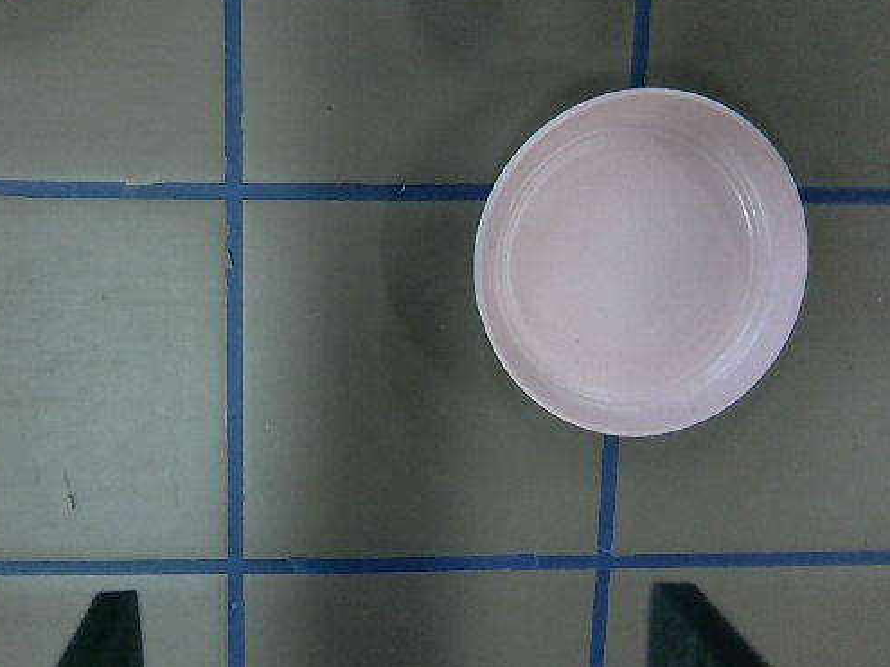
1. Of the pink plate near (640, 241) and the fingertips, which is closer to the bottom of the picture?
the fingertips
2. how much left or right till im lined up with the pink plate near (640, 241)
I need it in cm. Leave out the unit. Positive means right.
18.1
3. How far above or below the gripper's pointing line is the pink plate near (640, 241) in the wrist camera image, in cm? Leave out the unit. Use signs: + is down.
-6.0
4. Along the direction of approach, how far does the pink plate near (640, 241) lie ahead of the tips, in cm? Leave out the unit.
35.7
